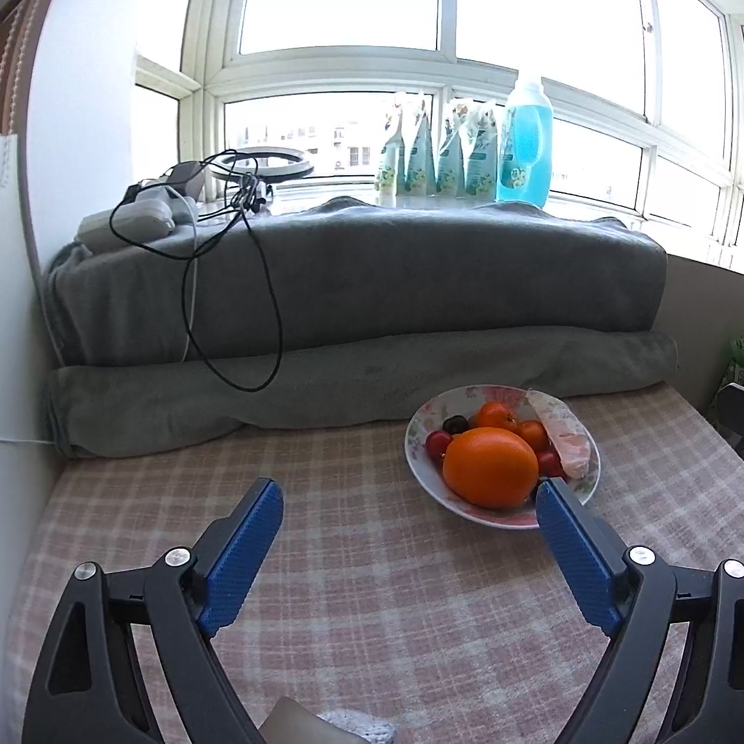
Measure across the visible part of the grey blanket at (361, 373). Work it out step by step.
Physical size ~ 8.2 cm
Edge pixels: (359, 341), (366, 421)
Size in the image = sqrt((366 - 359)**2 + (421 - 341)**2) = 80 px
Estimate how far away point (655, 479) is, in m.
0.309
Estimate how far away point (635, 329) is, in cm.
45.8
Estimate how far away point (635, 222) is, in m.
1.100
